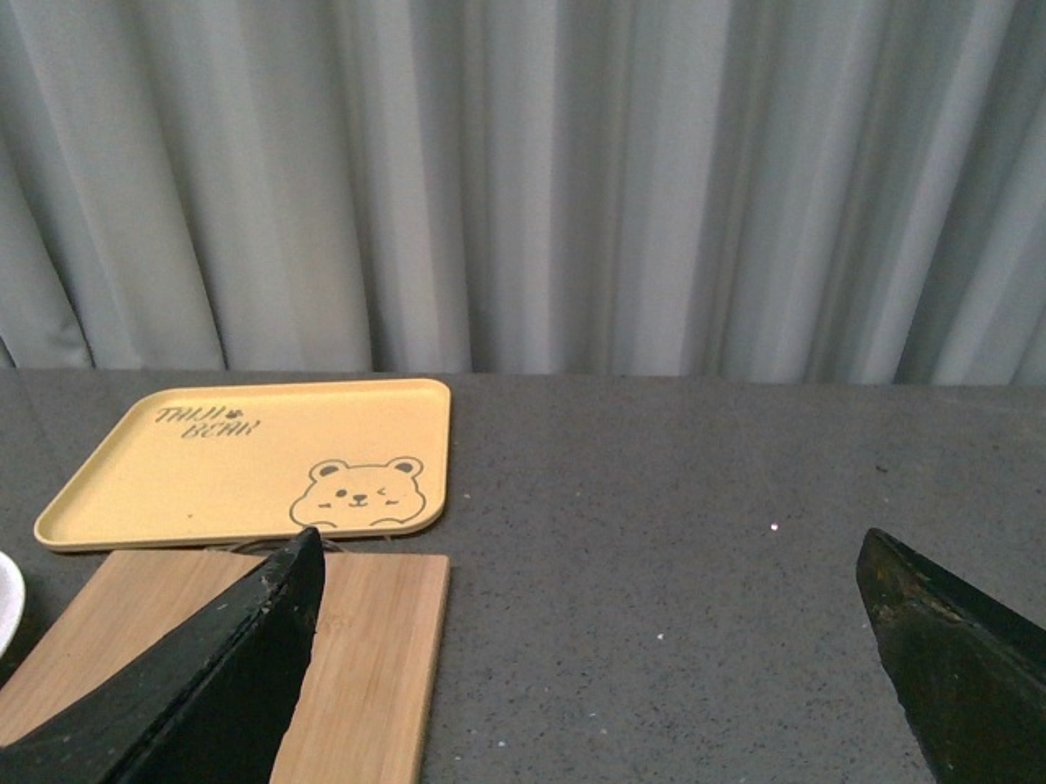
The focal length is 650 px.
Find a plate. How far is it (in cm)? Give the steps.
Location: (205, 464)
Endpoints: (78, 472), (446, 454)
Apparent size = sqrt((446 - 78)**2 + (472 - 454)**2) = 368 px
True size ~ 31.0 cm
Depth = focal length * true size / apparent size = 650 * 31.0 / 368 = 54.8 cm
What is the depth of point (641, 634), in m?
0.411
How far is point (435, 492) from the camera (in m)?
0.528
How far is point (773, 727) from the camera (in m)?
0.356
